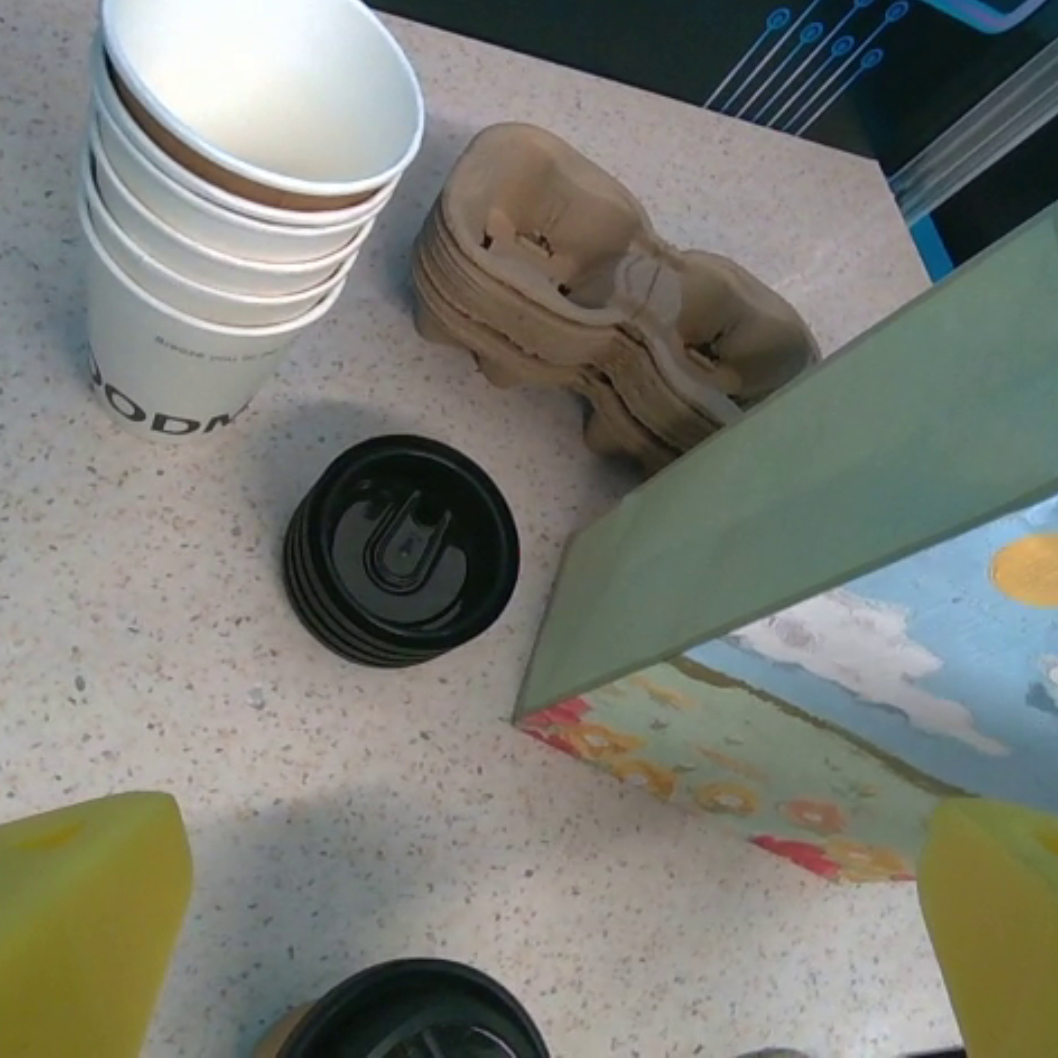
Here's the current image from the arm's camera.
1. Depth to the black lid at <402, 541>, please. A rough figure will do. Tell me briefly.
In this image, the depth of the black lid at <402, 541> is roughly 36 centimeters.
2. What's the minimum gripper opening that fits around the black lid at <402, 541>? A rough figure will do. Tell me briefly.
Side to side, the width of the black lid at <402, 541> is about 9 centimeters.
